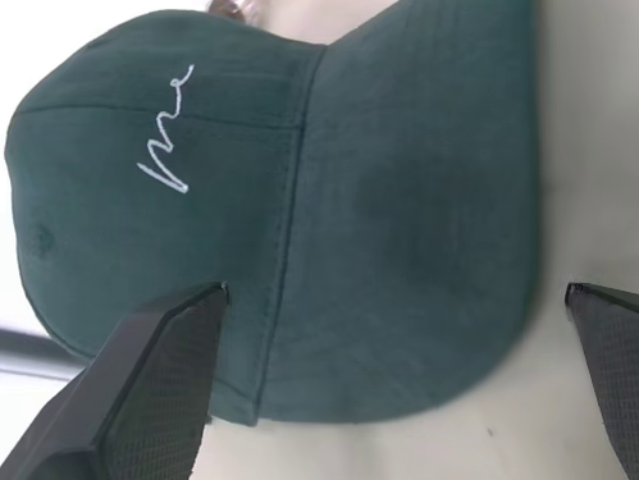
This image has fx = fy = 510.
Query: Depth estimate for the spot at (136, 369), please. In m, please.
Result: 0.065
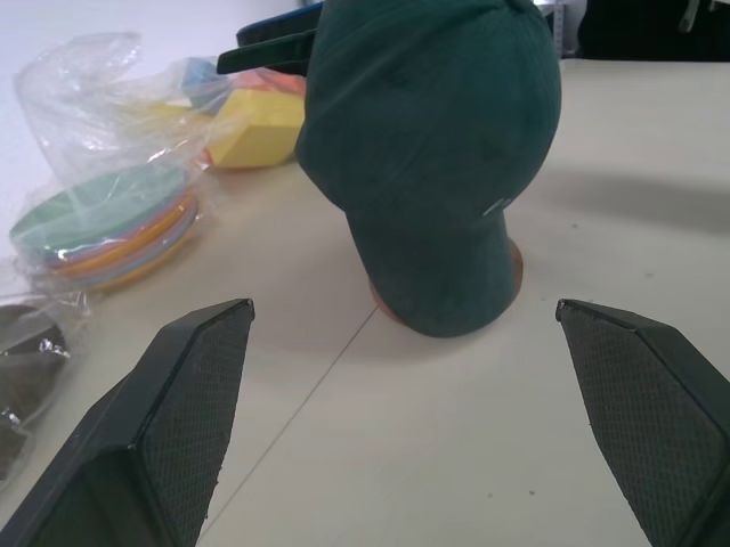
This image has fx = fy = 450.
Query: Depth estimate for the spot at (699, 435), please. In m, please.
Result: 0.061
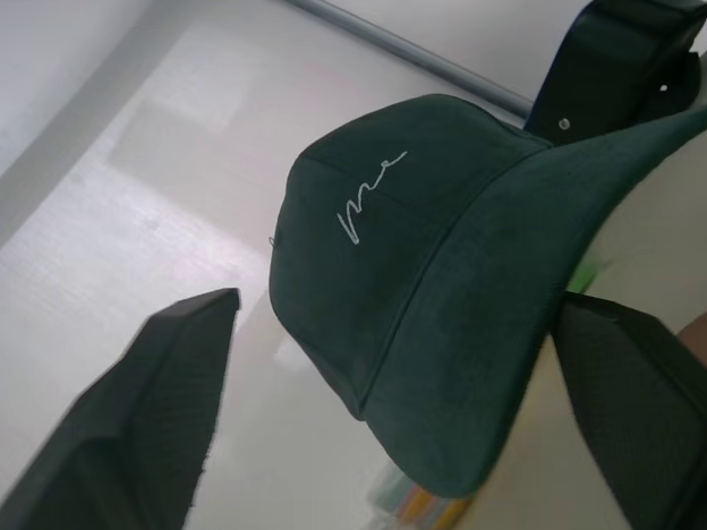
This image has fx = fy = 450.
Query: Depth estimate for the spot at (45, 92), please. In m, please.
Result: 0.768
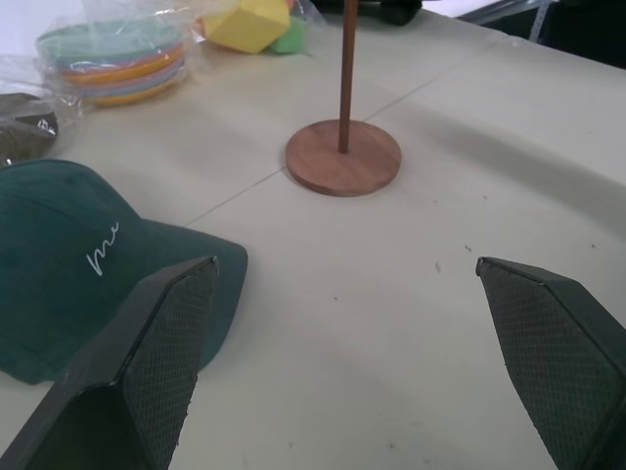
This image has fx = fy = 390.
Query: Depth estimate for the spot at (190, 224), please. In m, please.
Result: 0.393
